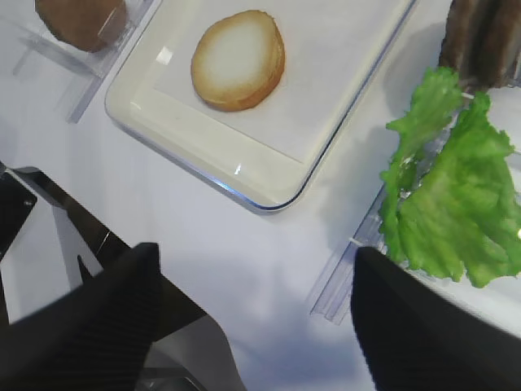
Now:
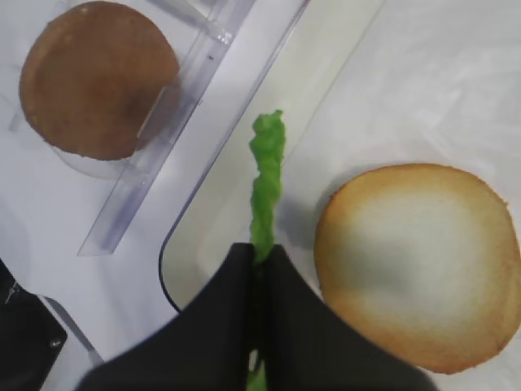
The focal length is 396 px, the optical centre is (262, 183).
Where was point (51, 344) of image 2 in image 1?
[25, 203]
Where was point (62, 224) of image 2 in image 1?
[43, 117]
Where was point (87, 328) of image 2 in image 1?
[54, 174]
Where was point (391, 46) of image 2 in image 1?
out of view
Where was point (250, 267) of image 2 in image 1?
on the gripper
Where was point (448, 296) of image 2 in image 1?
[248, 64]
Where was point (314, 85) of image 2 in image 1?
[198, 0]
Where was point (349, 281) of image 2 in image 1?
[206, 73]
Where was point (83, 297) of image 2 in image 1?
[53, 156]
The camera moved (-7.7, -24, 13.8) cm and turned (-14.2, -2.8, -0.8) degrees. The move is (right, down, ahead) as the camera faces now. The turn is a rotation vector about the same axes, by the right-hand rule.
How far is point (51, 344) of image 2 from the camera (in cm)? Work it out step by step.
Same point in image 1: (25, 203)
Lens distortion: small
Corrected for the turn = (25, 203) rotated by (14.2, 2.8, 0.8) degrees = (47, 101)
Parallax in y = 101 - 344 = -243 px
Pixels from centre = 101 - 183 = -82 px
Depth = (focal length · move down - pixels from centre · move ahead) / parallax = (396 · (-24) - (-82) · 13.8) / (-243) = (-9504 - (-1131.6)) / (-243) = -8372.4 / (-243) = 34.5 cm
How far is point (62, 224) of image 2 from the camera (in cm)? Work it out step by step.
Same point in image 1: (43, 117)
Lens distortion: small
Corrected for the turn = (43, 117) rotated by (14.2, 2.8, 0.8) degrees = (54, 10)
Parallax in y = 10 - 224 = -214 px
Pixels from centre = 10 - 183 = -173 px
Depth = (focal length · move down - pixels from centre · move ahead) / parallax = (396 · (-24) - (-173) · 13.8) / (-214) = (-9504 - (-2387.4)) / (-214) = -7116.6 / (-214) = 33.3 cm
